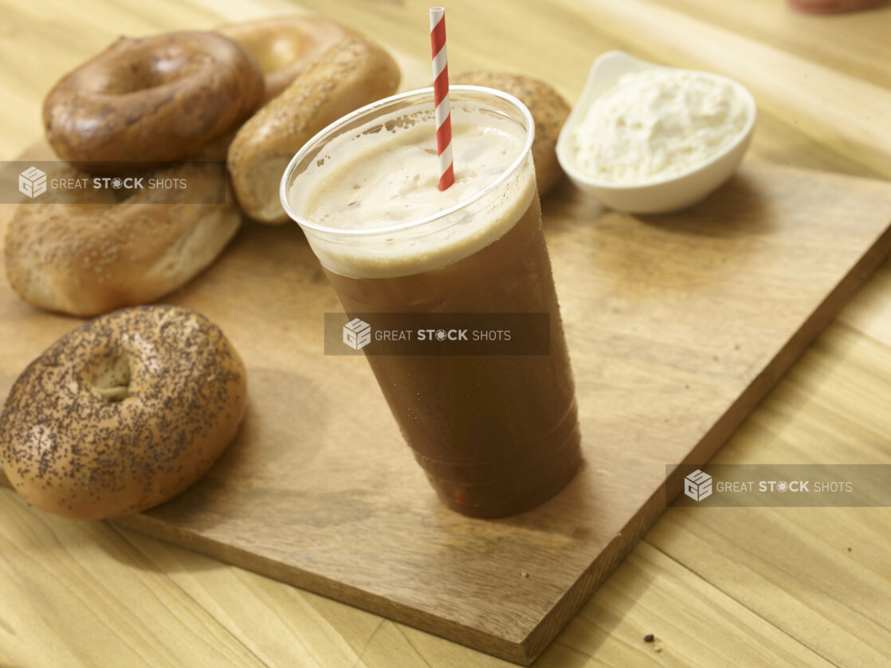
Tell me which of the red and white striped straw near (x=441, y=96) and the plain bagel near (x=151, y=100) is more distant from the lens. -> the plain bagel
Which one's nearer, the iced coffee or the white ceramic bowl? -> the iced coffee
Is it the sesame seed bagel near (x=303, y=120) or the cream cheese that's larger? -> the sesame seed bagel
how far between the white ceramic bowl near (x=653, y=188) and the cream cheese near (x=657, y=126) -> 3.0cm
